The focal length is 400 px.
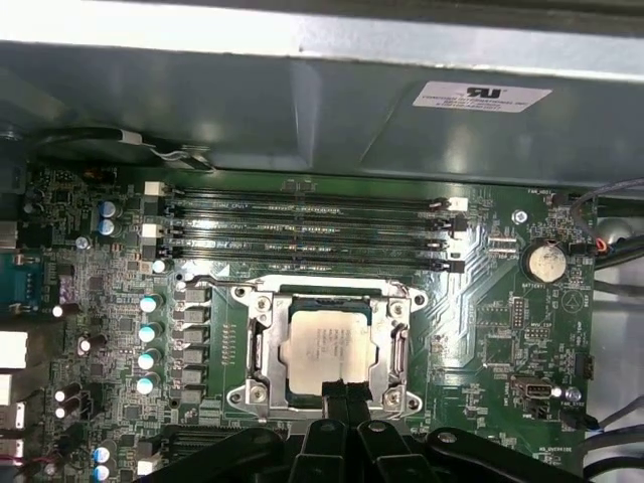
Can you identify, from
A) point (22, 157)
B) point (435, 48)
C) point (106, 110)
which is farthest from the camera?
point (22, 157)

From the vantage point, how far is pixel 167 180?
0.209m

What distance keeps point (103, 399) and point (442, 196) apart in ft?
0.689

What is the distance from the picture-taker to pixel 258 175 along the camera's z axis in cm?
21.0

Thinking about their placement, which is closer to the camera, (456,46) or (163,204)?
(456,46)

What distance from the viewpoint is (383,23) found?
0.199 ft

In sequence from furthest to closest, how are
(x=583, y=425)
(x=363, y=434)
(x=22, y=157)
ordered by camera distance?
(x=583, y=425), (x=22, y=157), (x=363, y=434)

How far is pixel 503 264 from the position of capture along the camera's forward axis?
0.707 ft

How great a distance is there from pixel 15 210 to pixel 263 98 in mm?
158

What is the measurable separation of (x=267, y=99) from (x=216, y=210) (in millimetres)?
103

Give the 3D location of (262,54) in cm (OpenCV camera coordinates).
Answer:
(-0.9, -2.9, 6.1)

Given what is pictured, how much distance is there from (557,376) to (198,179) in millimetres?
223

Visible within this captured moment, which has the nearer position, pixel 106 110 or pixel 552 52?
pixel 552 52

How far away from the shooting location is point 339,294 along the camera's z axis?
0.209 m

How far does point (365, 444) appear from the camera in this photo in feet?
0.343

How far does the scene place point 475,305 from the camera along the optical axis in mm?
215

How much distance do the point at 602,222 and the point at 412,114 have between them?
18.3 centimetres

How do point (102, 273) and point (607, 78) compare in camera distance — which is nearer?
point (607, 78)

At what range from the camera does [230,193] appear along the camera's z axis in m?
0.209

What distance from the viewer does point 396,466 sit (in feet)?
0.295

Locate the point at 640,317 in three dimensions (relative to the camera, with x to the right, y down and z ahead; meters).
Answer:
(0.189, 0.042, 0.233)

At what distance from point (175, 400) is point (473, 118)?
0.195m

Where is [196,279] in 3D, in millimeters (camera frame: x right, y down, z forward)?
(-66, 17, 210)
